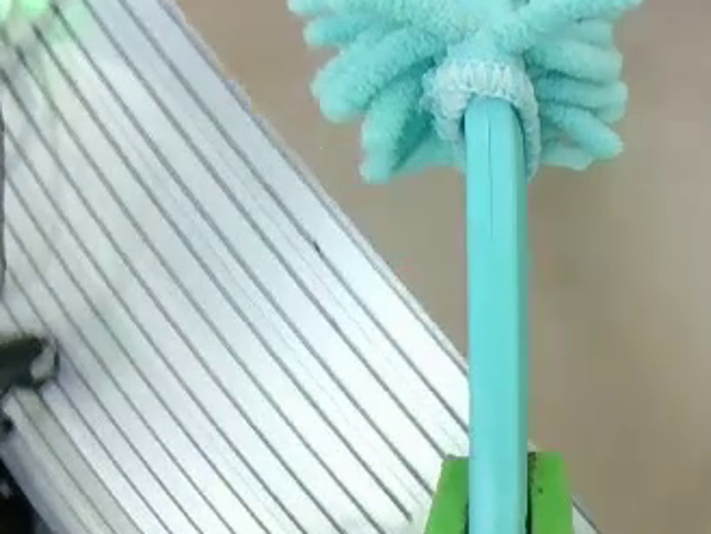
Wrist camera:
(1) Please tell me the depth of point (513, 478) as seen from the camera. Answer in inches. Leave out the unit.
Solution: 4.6
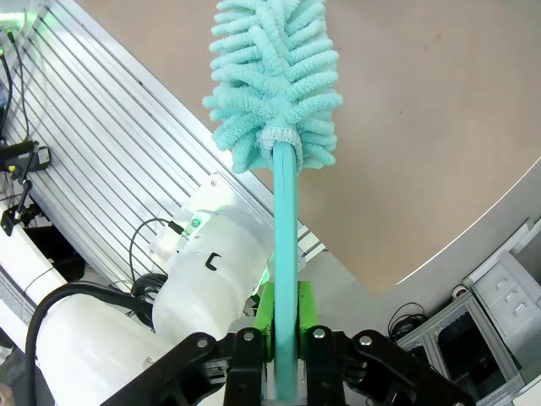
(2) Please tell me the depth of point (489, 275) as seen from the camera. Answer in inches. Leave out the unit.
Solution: 48.7
